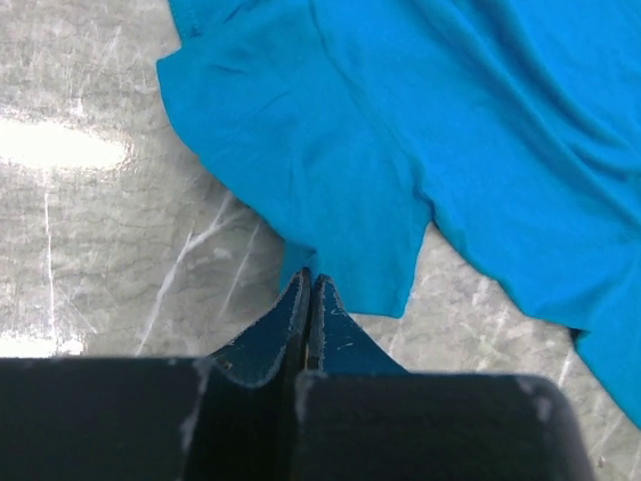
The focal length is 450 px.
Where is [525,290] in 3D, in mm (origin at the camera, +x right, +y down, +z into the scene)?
(140, 34, 301)

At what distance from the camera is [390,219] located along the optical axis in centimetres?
24.9

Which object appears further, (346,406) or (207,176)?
(207,176)

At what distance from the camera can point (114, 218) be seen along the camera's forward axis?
0.661 ft

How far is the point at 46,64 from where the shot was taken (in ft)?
0.62

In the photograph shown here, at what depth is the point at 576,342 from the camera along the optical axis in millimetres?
329

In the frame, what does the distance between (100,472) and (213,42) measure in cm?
20.7

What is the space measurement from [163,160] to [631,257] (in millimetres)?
339

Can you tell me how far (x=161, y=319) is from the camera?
0.694 feet

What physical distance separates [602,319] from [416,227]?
0.18m

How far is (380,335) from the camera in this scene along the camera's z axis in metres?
0.26

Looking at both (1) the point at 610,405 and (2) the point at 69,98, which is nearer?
(2) the point at 69,98

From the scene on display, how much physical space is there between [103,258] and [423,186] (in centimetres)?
16.9

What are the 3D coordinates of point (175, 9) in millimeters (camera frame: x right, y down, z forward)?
(-67, -107, 205)

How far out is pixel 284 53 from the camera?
219 millimetres

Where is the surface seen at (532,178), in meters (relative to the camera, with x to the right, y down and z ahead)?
(0.142, -0.042, 0.293)

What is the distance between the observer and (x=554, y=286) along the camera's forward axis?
309 mm

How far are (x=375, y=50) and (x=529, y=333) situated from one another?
21.9 centimetres

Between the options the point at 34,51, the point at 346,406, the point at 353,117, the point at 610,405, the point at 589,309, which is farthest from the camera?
the point at 610,405

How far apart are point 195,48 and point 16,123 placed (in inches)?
3.19

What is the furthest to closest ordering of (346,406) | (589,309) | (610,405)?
(610,405) > (589,309) > (346,406)

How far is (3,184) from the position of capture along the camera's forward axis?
184 millimetres

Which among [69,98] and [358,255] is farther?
[358,255]
